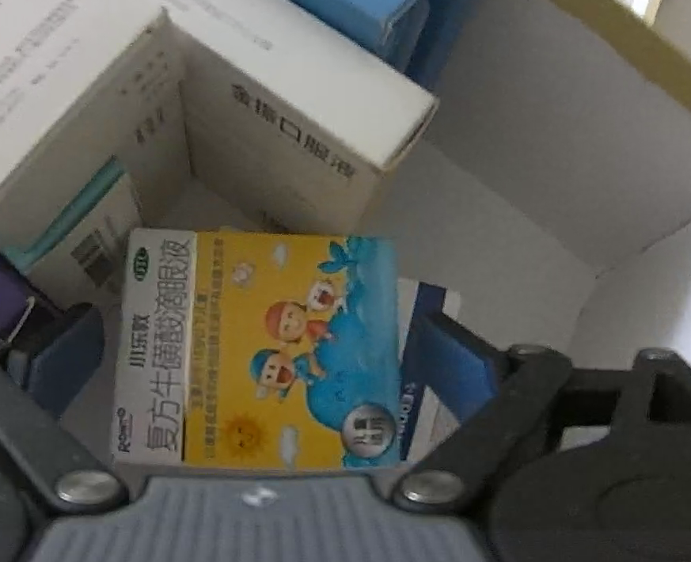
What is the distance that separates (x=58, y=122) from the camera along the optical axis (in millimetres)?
106

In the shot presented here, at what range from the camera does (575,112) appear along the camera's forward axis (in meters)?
0.184

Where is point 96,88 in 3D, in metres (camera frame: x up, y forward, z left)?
(0.040, 0.110, 0.052)

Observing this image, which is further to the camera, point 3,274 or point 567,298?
point 567,298

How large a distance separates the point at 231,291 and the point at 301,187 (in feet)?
0.122

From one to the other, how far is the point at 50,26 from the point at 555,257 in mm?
207

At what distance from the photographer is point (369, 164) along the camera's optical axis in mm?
130

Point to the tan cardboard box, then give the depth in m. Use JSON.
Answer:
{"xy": [652, 180], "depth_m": 0.183}

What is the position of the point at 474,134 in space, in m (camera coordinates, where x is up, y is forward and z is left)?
(0.056, 0.223, -0.052)

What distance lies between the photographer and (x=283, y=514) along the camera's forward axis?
6.0cm

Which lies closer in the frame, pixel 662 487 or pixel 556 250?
pixel 662 487

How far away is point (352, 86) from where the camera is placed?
0.134 meters

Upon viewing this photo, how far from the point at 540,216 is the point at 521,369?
0.148 m

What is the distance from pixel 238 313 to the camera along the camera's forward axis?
0.468ft

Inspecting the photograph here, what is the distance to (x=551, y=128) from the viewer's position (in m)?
0.196

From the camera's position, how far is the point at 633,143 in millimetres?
178

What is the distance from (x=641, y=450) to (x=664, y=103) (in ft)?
0.431
